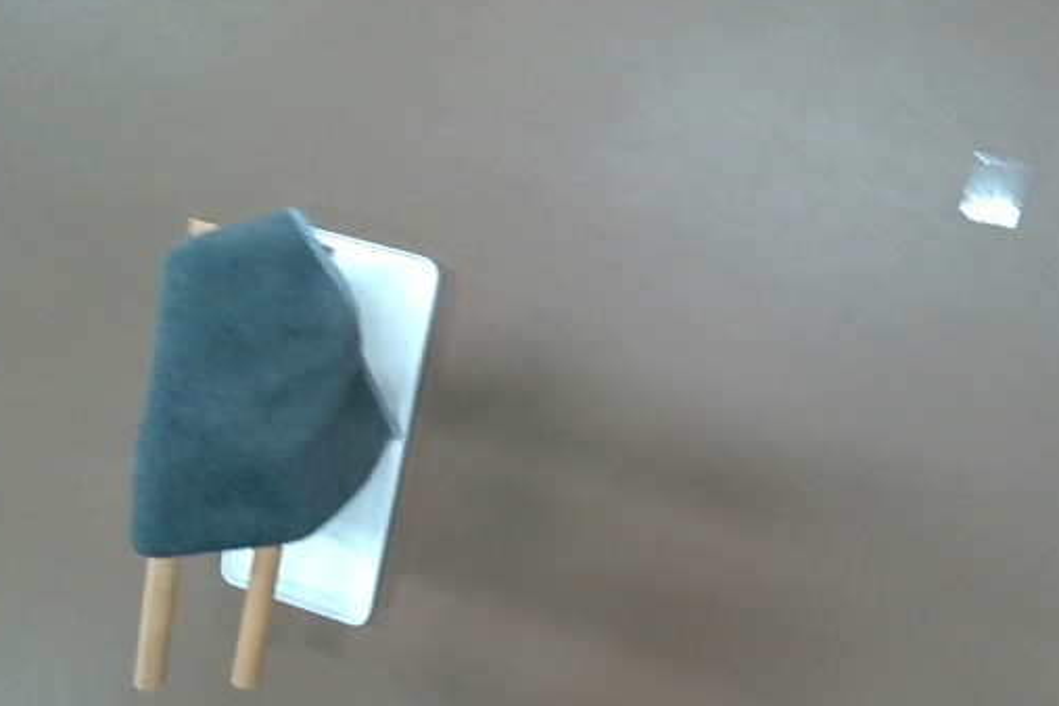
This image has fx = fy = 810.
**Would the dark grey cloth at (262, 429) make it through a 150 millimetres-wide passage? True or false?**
true

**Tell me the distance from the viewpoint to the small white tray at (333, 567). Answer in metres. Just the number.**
0.520

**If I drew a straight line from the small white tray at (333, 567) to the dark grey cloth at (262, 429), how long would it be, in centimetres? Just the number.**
16.8

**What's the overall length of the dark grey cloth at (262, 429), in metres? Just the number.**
0.150

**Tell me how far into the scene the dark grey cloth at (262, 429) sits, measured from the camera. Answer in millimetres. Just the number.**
376

